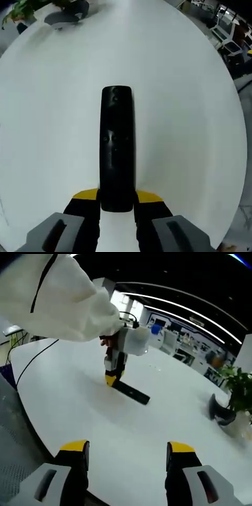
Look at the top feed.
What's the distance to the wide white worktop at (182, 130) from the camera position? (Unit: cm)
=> Approximately 13.2 centimetres.
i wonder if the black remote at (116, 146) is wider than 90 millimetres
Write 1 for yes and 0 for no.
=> 0
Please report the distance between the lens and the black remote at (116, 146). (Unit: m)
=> Approximately 0.116 metres.
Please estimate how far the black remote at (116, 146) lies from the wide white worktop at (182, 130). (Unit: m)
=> Approximately 0.090 metres.
